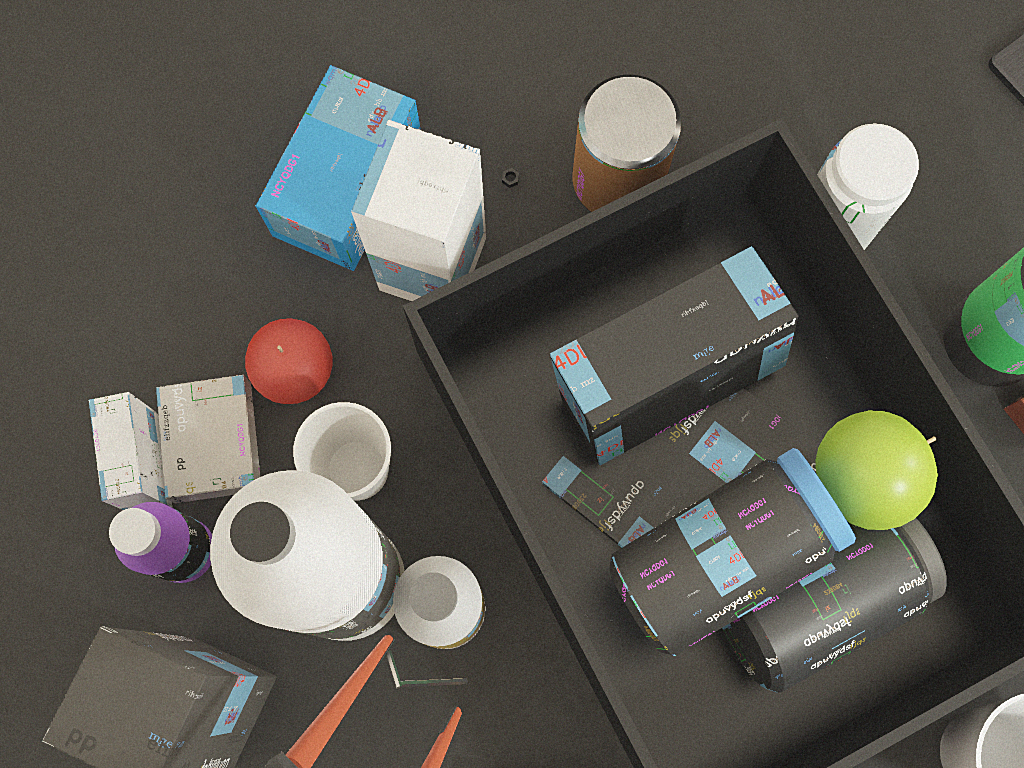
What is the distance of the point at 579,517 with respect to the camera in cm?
91.2

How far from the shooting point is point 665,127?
87.0 cm

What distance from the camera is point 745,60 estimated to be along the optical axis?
100.3cm

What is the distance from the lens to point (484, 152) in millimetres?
985

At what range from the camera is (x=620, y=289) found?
0.954 meters

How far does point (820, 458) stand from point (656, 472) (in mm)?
147

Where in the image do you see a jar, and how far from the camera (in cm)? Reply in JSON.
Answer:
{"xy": [729, 552], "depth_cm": 74.8}

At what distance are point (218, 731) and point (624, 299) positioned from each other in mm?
436

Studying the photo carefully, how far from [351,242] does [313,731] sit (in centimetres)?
41.8

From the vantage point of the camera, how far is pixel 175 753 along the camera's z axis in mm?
691

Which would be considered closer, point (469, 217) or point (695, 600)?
point (695, 600)

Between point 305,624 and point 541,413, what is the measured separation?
31.6 cm

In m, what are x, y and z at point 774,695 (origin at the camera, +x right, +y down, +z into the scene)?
(0.190, 0.226, 0.881)

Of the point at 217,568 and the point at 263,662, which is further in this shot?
the point at 263,662

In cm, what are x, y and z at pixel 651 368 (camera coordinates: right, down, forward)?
(9.5, -1.1, 82.9)

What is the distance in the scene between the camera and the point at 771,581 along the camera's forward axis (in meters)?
0.754

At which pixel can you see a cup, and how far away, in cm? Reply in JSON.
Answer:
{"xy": [345, 448], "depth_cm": 92.4}

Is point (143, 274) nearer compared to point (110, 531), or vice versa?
point (110, 531)

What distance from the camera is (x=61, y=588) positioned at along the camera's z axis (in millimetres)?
904
